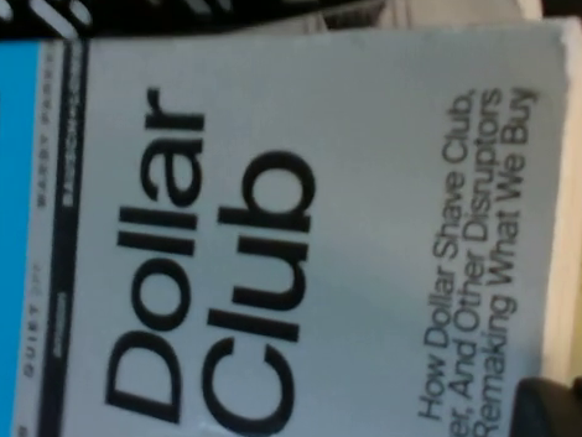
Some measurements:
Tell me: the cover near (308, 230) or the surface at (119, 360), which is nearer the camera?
cover near (308, 230)

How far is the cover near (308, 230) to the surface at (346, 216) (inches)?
0.3

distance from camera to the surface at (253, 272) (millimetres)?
151

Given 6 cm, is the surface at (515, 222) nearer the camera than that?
no

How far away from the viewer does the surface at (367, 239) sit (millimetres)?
139

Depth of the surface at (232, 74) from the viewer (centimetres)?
15.5

